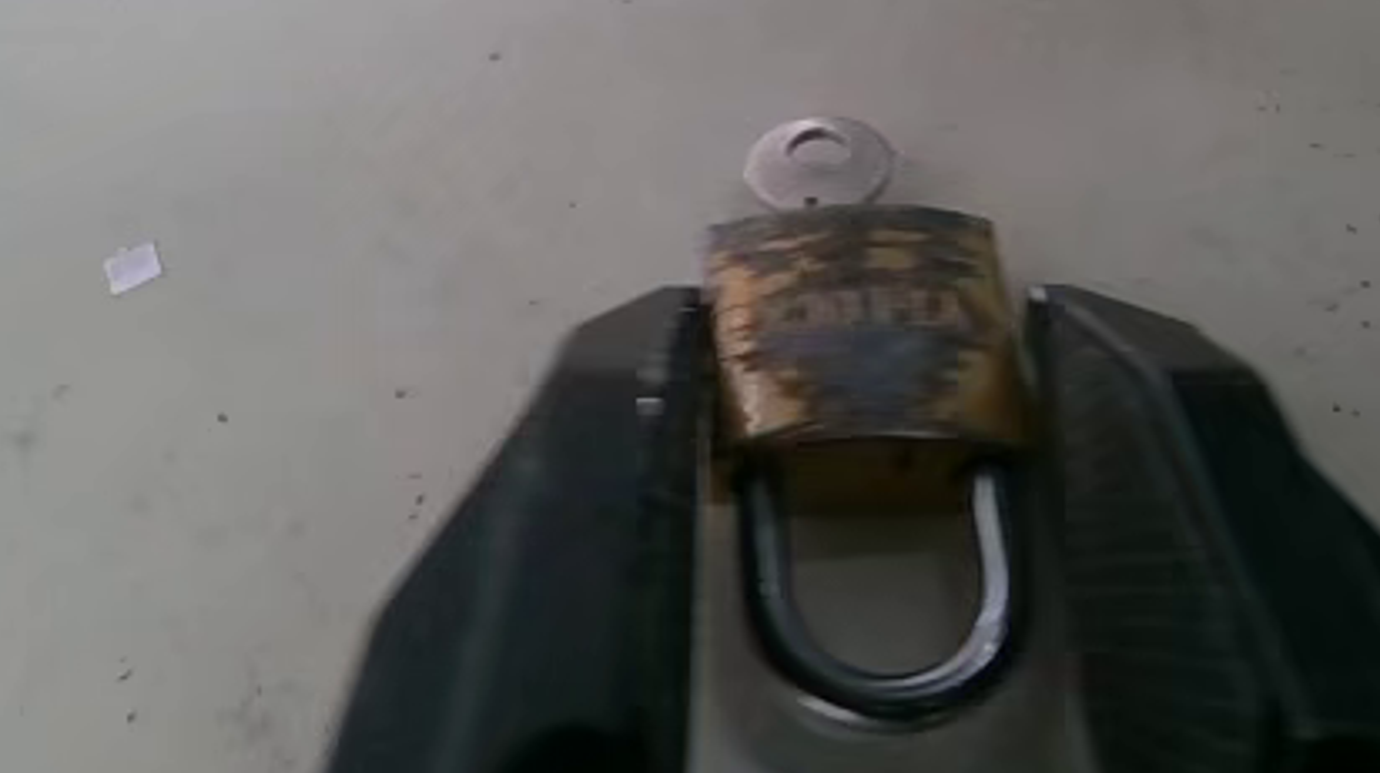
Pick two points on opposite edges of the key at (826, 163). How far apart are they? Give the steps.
True span ~ 1.4 cm
Edges: (745, 163), (892, 163)
Span in pixels = 892 - 745 = 147 px
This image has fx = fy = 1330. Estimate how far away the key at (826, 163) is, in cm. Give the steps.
Depth = focal length * true span / span in pixels = 1330 * 1.4 / 147 = 12.7 cm
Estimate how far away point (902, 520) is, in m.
0.095
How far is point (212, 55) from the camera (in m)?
0.144
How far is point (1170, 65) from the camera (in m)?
0.130
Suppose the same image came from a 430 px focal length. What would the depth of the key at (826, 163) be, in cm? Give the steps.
Depth = focal length * true span / span in pixels = 430 * 1.4 / 147 = 4.1 cm
